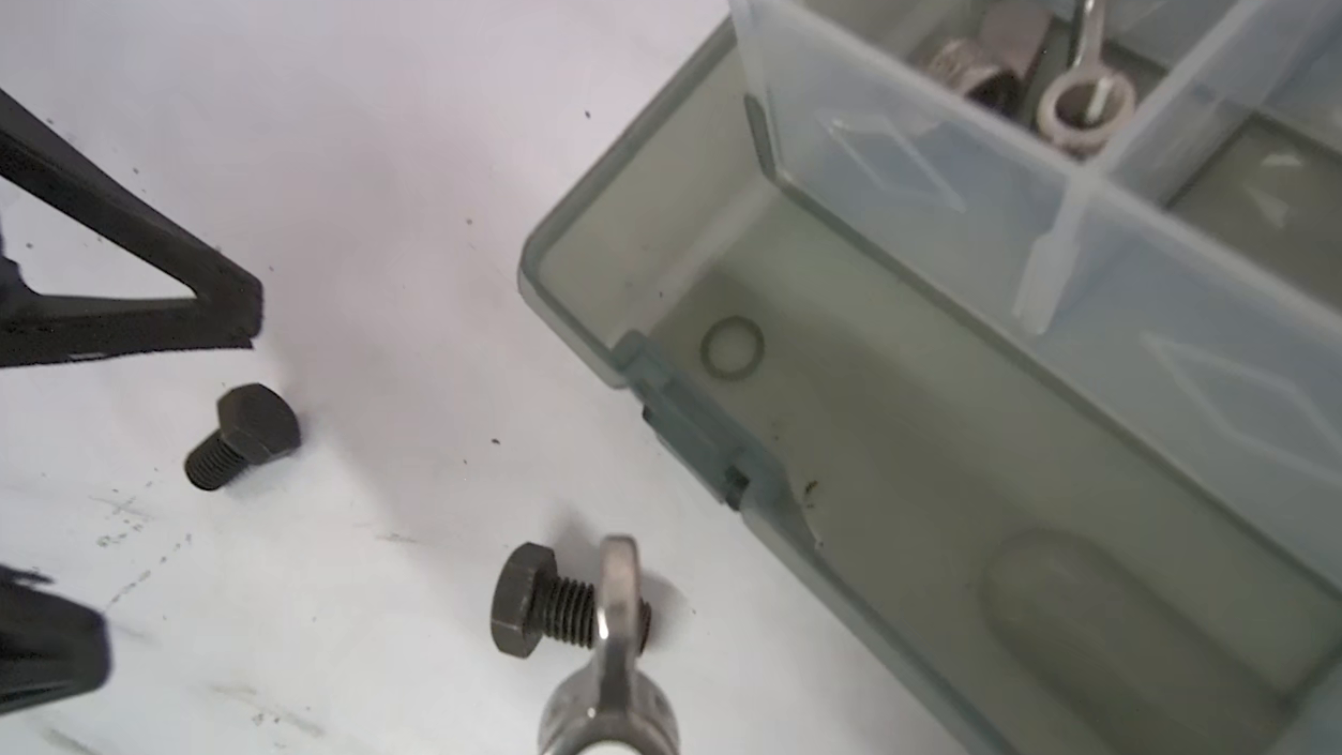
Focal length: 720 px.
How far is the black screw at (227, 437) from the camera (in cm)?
21.9
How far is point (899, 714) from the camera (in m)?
0.145
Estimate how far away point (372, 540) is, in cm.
20.4
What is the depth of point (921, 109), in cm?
11.7
